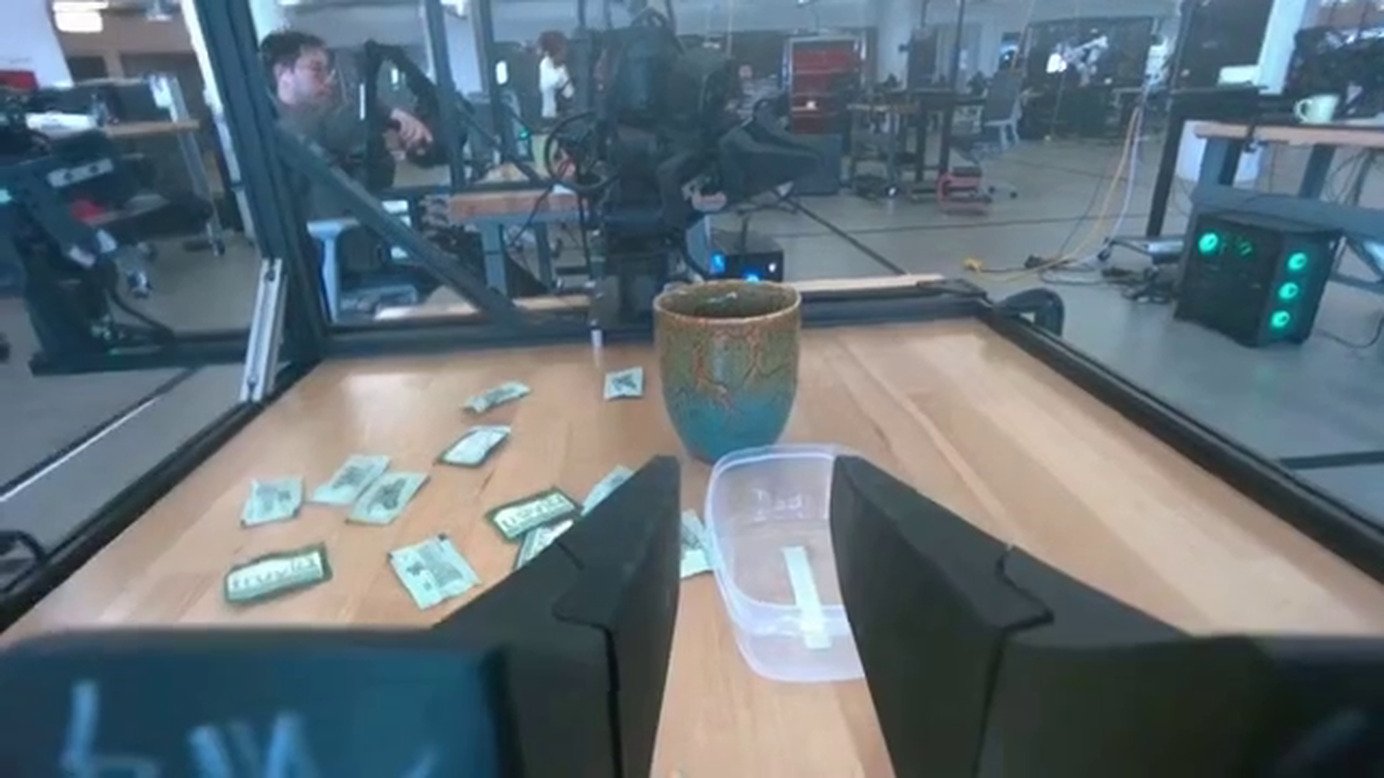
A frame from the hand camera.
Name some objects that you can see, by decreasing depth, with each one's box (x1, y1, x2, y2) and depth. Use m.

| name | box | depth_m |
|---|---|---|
| office chair | [954, 69, 1023, 199] | 4.057 |
| black computer tower | [1176, 214, 1341, 346] | 3.071 |
| ceramic cup | [1293, 93, 1341, 123] | 2.636 |
| ceramic cup | [655, 281, 800, 462] | 0.435 |
| clear plastic container | [705, 445, 863, 683] | 0.417 |

